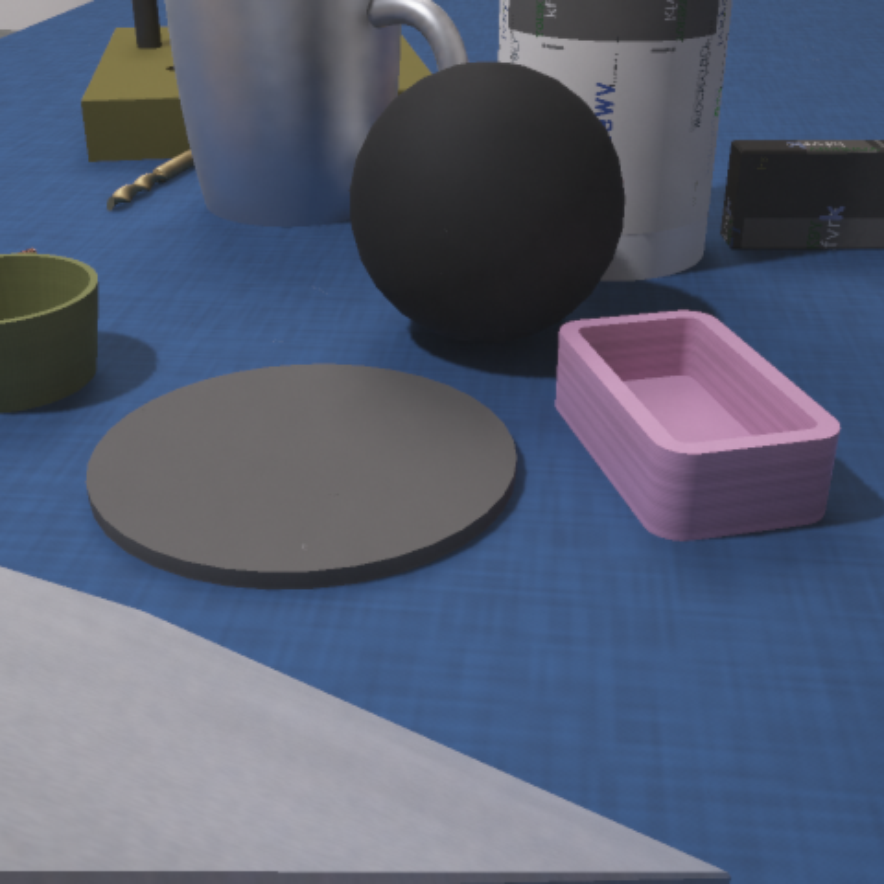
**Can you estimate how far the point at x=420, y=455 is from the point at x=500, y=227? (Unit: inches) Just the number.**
2.4

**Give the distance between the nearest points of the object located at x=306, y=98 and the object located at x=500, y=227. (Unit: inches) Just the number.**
1.7

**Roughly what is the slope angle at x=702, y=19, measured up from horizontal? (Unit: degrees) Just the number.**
90

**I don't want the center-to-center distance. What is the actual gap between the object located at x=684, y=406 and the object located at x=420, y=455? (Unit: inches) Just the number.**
0.7

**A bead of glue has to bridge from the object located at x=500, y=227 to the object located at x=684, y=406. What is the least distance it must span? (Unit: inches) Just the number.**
0.4

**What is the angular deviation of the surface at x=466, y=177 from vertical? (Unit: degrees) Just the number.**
27

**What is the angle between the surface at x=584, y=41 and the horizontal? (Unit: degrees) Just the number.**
90

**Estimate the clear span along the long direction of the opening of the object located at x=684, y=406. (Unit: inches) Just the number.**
2.4

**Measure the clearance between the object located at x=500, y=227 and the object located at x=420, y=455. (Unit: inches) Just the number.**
0.6

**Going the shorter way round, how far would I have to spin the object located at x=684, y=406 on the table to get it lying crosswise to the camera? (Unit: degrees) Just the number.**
76

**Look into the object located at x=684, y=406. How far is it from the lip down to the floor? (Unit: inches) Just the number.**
0.6

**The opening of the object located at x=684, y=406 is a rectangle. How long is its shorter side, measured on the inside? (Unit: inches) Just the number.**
1.2

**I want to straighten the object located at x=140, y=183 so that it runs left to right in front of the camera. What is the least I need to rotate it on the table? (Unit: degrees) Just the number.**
75

